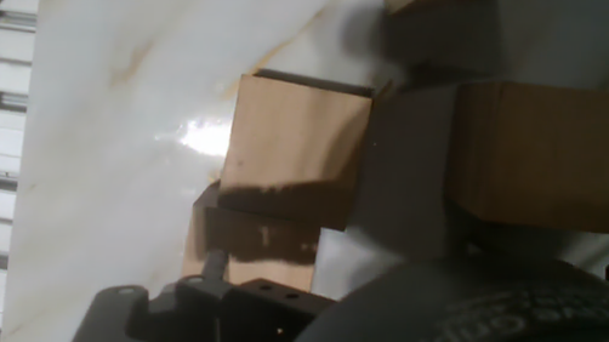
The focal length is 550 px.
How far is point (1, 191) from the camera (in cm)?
31.0
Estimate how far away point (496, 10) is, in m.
0.290
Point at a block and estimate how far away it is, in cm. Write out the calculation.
Position in the image: (539, 146)
Opposite edges: (531, 224), (545, 87)
Size in pixels = √((545 − 531)² + (224 − 87)²) = 138 px
Real size ≈ 5.9 cm
Depth = focal length × real size / size in pixels = 550 × 5.9 / 138 = 23.5 cm
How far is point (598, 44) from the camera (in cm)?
28.7
